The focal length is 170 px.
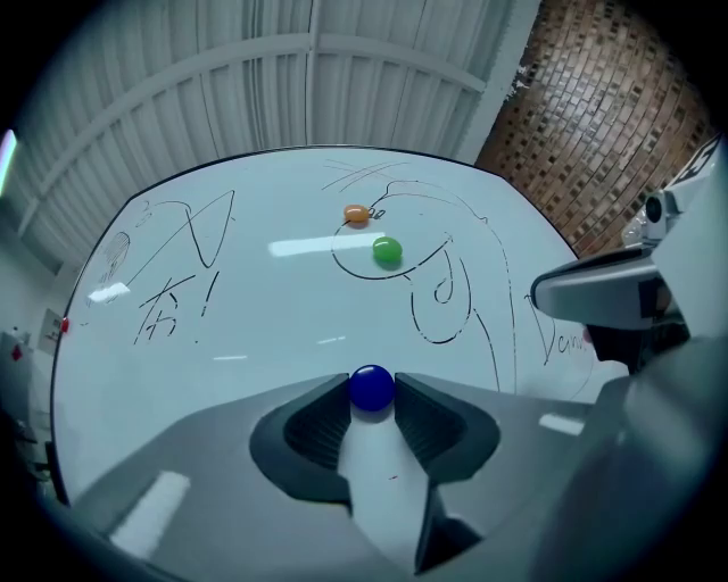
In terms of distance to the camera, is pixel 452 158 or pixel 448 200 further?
pixel 452 158

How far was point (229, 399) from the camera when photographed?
0.084 metres

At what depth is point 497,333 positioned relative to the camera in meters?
0.136

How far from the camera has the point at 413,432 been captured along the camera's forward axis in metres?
0.074

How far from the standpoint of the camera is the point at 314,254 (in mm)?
155

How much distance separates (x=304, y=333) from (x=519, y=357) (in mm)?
192

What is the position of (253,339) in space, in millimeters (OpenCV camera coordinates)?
(-82, 36, 108)

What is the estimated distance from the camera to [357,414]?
3.69 inches

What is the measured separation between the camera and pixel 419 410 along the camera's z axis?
0.231ft

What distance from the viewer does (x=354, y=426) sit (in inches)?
3.51

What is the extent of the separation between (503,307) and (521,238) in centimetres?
19.6

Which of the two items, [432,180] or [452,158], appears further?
[452,158]

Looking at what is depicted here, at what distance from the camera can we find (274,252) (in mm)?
150

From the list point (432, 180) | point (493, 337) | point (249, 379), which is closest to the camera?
point (249, 379)

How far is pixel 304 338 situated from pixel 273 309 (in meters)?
0.034

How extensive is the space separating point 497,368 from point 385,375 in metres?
0.101

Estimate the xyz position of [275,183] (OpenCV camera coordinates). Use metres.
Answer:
(-0.137, -0.159, 0.216)

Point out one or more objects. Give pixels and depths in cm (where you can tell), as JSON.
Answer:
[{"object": "brick wall", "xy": [602, 101]}, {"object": "blue magnet", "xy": [372, 387], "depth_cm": 10.1}]
